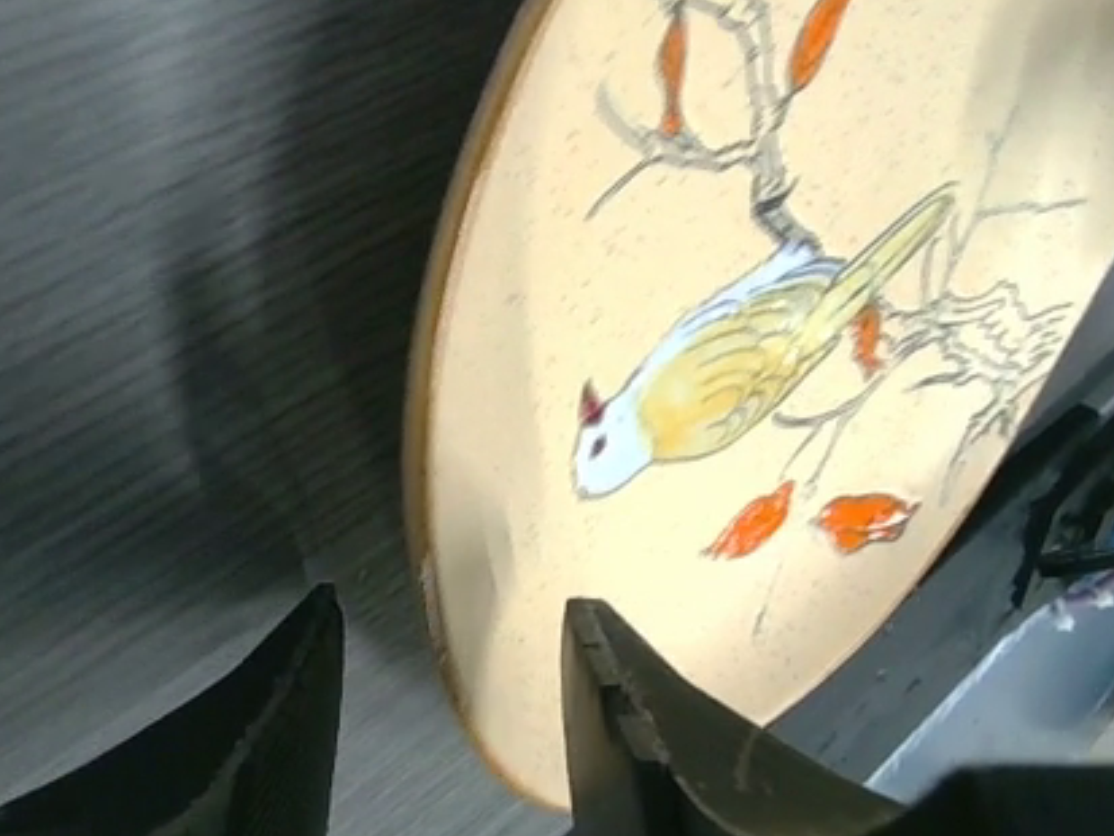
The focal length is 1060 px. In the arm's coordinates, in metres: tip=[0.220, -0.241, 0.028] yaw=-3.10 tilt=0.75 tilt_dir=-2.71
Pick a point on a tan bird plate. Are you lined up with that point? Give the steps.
Tan bird plate: at (824, 128)
Where the gripper would land, going straight down: (459, 607)
Error right in the image ≈ 0.079 m
Error up in the image ≈ 0.051 m
Image right, in the arm's axes = (cos(yaw), sin(yaw)) = (cos(-3.10), sin(-3.10)) = (-0.999, -0.042)
Image up, in the arm's axes = (-sin(yaw), cos(yaw)) = (0.042, -0.999)
Move = error right · image right + error up · image up = 0.079 · (-0.999, -0.042) + 0.051 · (0.042, -0.999) = (-0.077, -0.054) m
New position = tip + move = (0.220, -0.241) + (-0.077, -0.054) = (0.143, -0.295) m
Length of the move = √((-0.077)² + (-0.054)²) = 0.094 m
Lined up (within 0.02 m)? 0.094 ≥ 0.02, so no
